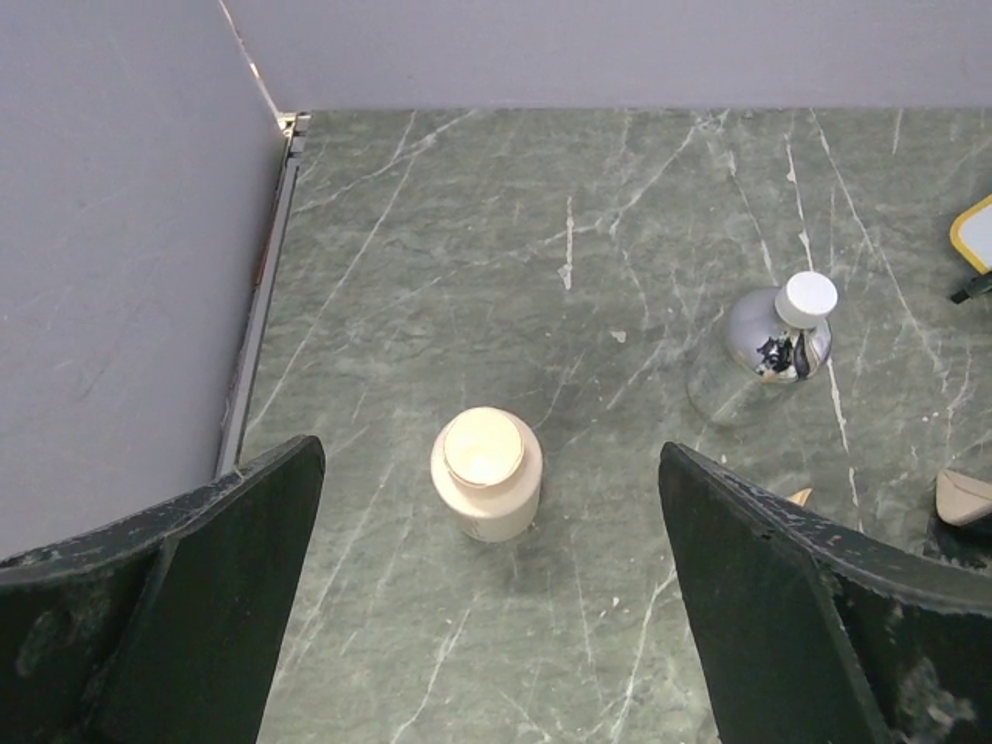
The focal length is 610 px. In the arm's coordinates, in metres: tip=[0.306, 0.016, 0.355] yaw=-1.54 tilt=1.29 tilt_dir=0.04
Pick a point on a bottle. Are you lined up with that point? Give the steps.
Bottle: pixel (772, 341)
Going straight down, the gripper lands at: (512, 583)
Error right in the image ≈ 0.171 m
Error up in the image ≈ 0.139 m
Image right, in the arm's axes = (cos(yaw), sin(yaw)) = (cos(-1.54), sin(-1.54)) = (0.031, -1.000)
Image up, in the arm's axes = (-sin(yaw), cos(yaw)) = (1.000, 0.031)
Move = error right * image right + error up * image up = 0.171 * (0.031, -1.000) + 0.139 * (1.000, 0.031) = (0.144, -0.167) m
New position = tip + move = (0.306, 0.016) + (0.144, -0.167) = (0.450, -0.151) m
Length of the move = sqrt(0.144^2 + (-0.167)^2) = 0.221 m
Lined up (within 0.02 m)? 0.221 >= 0.02, so no
